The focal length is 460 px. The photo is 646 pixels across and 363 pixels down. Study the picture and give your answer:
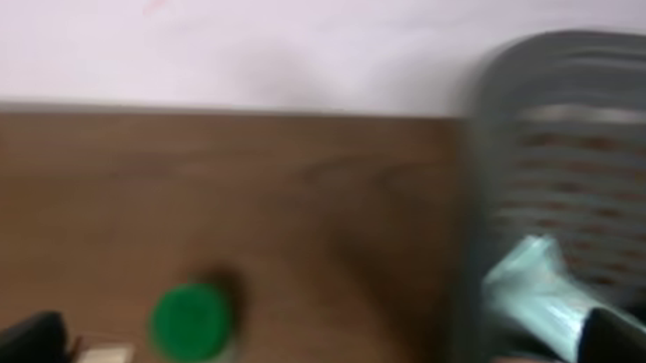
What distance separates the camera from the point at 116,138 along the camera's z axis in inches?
23.12

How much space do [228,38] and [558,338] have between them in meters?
0.429

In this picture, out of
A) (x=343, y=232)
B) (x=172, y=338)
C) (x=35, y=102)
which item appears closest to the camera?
(x=172, y=338)

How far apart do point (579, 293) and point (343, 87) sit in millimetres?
327

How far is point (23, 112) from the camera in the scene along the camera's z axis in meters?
0.615

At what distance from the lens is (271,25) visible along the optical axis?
1.611 ft

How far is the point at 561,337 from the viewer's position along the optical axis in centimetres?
36.0

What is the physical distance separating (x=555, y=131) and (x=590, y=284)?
0.621ft

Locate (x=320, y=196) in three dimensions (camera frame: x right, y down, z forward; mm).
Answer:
(-4, 17, 535)

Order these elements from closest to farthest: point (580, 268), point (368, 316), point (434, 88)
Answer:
point (580, 268) < point (368, 316) < point (434, 88)

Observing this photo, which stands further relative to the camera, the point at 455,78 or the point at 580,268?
the point at 455,78

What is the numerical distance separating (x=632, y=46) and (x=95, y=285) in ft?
1.643

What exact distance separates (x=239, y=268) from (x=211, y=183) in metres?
0.120

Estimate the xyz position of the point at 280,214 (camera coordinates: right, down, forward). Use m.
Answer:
(-0.050, 0.038, 0.522)

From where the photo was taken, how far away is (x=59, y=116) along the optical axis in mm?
611

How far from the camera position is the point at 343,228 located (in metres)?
0.512

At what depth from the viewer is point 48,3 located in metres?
0.483

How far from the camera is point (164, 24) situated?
498mm

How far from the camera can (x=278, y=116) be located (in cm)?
60.5

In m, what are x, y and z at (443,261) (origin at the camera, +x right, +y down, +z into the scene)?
(0.125, 0.084, 0.490)

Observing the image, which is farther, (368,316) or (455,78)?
(455,78)

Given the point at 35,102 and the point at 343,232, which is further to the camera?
the point at 35,102

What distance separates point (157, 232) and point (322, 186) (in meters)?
0.200
